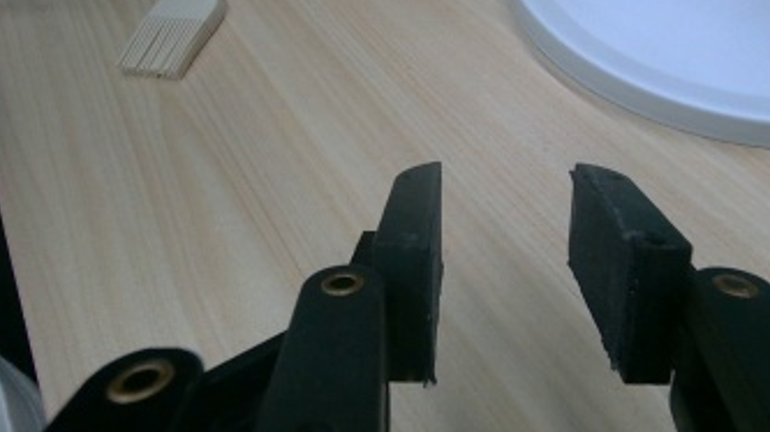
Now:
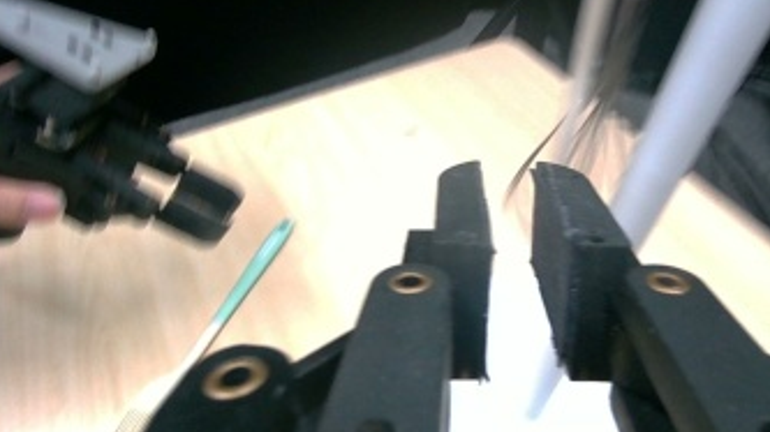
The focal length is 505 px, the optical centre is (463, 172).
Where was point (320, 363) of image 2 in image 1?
on the gripper
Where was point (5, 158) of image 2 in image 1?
out of view
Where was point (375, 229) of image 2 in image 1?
out of view
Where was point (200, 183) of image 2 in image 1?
out of view
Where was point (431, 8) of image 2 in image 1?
out of view
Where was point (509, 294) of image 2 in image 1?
out of view
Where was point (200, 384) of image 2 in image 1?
on the gripper
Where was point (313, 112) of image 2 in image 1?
out of view
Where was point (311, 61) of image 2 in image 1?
out of view
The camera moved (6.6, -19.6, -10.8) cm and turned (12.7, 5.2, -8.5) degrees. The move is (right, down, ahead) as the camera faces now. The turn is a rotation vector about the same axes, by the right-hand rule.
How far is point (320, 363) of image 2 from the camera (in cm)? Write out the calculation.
Match in image 1: it moves with the camera, so can't triangulate
Estimated depth ≈ 6.4 cm
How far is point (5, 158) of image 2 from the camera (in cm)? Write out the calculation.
Match in image 1: out of view, so can't triangulate
Estimated depth ≈ 25.4 cm
